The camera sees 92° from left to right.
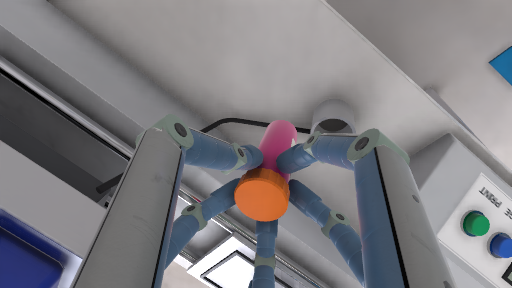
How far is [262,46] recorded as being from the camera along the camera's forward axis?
0.902ft

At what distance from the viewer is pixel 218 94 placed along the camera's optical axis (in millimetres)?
321

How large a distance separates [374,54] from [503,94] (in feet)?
3.432

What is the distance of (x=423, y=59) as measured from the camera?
927 mm

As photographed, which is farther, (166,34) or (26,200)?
(166,34)

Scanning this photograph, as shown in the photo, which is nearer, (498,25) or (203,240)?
(203,240)

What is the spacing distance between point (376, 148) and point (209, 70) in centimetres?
26.7

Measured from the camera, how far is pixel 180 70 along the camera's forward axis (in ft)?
1.042

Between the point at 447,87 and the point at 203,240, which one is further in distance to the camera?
the point at 447,87

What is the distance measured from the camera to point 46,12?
0.989 ft

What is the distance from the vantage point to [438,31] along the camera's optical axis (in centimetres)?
87.1

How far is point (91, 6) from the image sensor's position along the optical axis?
0.995ft

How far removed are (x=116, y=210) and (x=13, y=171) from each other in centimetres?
17.7

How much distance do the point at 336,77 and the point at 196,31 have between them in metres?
0.167

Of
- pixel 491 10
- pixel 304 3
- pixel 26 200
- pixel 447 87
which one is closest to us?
pixel 26 200

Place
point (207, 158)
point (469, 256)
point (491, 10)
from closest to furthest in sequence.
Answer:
point (207, 158)
point (469, 256)
point (491, 10)

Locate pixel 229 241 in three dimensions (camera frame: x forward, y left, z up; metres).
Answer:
(0.301, 0.032, -0.119)

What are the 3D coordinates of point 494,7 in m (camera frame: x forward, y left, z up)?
(0.800, -0.770, 0.441)

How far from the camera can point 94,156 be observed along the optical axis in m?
0.329

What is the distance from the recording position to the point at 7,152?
172 millimetres

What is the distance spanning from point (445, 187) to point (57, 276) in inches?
13.50

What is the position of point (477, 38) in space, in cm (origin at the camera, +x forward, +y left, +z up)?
(85.3, -76.3, 36.3)

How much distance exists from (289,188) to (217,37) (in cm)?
20.3
